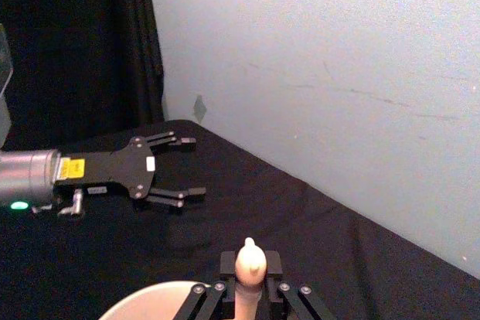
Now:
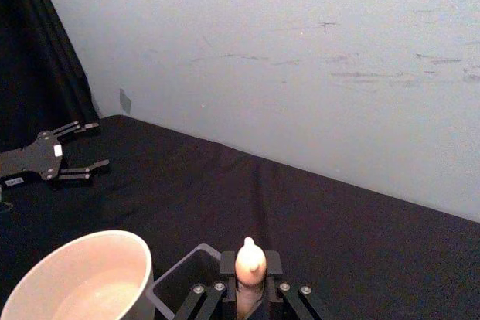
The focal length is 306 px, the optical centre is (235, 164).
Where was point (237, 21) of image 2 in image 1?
[380, 55]
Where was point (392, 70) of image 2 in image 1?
out of view
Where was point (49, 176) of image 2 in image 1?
[138, 194]
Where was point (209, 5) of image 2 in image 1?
[345, 31]
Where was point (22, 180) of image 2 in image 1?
[105, 190]
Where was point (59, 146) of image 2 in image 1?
[152, 158]
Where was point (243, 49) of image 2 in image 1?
[376, 88]
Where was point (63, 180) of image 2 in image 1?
[152, 202]
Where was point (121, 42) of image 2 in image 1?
[217, 49]
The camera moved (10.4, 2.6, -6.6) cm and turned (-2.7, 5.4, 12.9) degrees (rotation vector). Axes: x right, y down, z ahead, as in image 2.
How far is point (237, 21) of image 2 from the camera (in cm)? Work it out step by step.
In image 1: (380, 55)
Lens distortion: small
Corrected for the turn = (380, 55) rotated by (2.7, -5.4, -12.9) degrees = (320, 17)
Parallax in x = 320 - 237 = 83 px
Pixels from centre = 320 - 235 = 85 px
Depth = (focal length × move right - pixels from centre × move ahead) / parallax = (306 × 10.4 - 85 × (-6.6)) / 83 = (3182.4 - (-561)) / 83 = 3743.4 / 83 = 45.1 cm
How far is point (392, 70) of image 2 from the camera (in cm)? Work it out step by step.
In image 1: out of view, so can't triangulate
Estimated depth ≈ 33.6 cm
